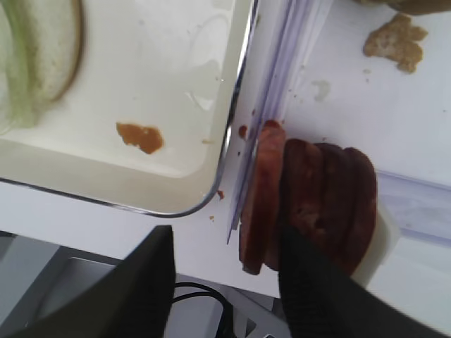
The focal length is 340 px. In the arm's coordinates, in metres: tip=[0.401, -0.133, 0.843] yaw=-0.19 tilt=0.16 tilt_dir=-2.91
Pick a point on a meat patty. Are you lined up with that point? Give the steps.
Meat patty: at (261, 210)
Going straight down, the gripper lands at: (246, 159)
Error right in the picture ~ 0.011 m
Error up in the picture ~ 0.013 m, after correcting for the viewing angle (in raw pixels, the point is below the landing spot)
Picture right, in the arm's axes = (cos(yaw), sin(yaw)) = (cos(-0.19), sin(-0.19)) = (0.982, -0.189)
Picture up, in the arm's axes = (-sin(yaw), cos(yaw)) = (0.189, 0.982)
Move = error right * picture right + error up * picture up = 0.011 * (0.982, -0.189) + 0.013 * (0.189, 0.982) = (0.013, 0.011) m
New position = tip + move = (0.401, -0.133) + (0.013, 0.011) = (0.414, -0.122) m
Length of the move = sqrt(0.013**2 + 0.011**2) = 0.017 m
Lined up (within 0.02 m)? 0.017 < 0.02, so yes
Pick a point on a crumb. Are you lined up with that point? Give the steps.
Crumb: at (392, 41)
Going straight down, the gripper lands at: (246, 159)
Error right in the picture ~ 0.062 m
Error up in the picture ~ 0.062 m
Picture right, in the arm's axes = (cos(yaw), sin(yaw)) = (cos(-0.19), sin(-0.19)) = (0.982, -0.189)
Picture up, in the arm's axes = (-sin(yaw), cos(yaw)) = (0.189, 0.982)
Move = error right * picture right + error up * picture up = 0.062 * (0.982, -0.189) + 0.062 * (0.189, 0.982) = (0.073, 0.049) m
New position = tip + move = (0.401, -0.133) + (0.073, 0.049) = (0.474, -0.084) m
Length of the move = sqrt(0.073**2 + 0.049**2) = 0.088 m
Lined up (within 0.02 m)? 0.088 >= 0.02, so no
